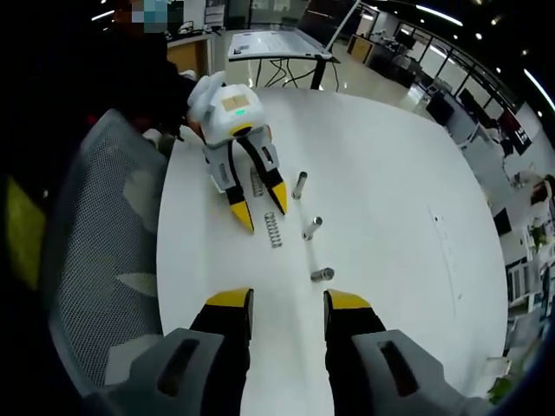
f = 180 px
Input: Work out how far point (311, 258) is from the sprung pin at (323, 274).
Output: About 57mm apart.
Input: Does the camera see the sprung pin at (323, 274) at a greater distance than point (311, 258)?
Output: no
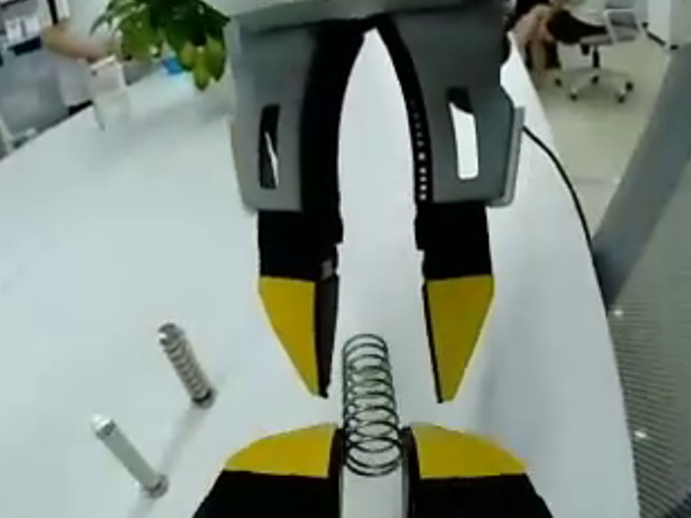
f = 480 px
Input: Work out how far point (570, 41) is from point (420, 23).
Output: About 3132mm apart.
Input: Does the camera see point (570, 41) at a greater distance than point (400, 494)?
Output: yes
